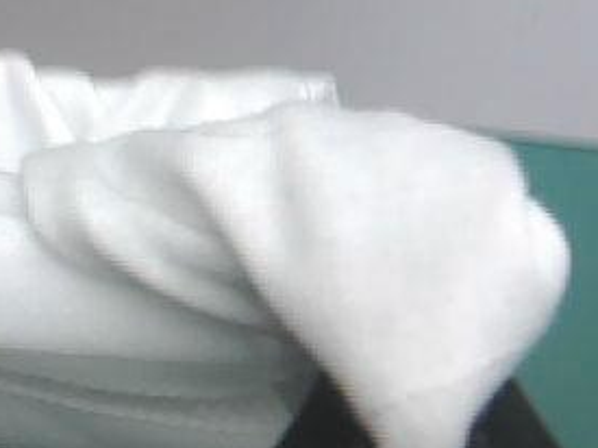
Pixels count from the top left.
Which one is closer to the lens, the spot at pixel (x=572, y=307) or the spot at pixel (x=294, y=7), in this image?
I'd say the spot at pixel (x=572, y=307).
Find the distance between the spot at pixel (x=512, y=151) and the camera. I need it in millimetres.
Close to 469 mm.
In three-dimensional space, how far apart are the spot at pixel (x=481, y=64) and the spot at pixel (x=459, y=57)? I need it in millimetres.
About 11 mm.
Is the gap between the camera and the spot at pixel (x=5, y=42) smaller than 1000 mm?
yes
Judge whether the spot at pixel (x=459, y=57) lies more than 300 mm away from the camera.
yes
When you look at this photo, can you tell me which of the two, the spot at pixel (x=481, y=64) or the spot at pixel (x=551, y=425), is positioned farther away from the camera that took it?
I think the spot at pixel (x=481, y=64).
